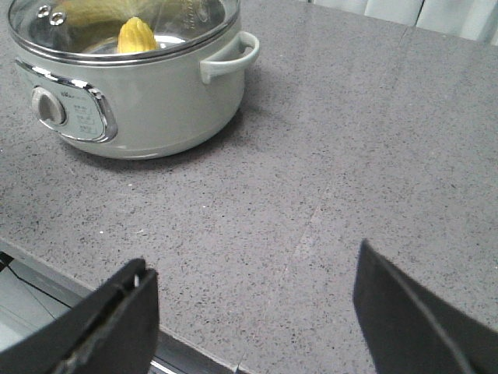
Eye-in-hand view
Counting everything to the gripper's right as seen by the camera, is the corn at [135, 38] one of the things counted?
no
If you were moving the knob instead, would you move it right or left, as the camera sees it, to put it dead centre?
right
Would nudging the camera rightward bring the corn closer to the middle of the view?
no
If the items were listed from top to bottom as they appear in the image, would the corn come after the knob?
no
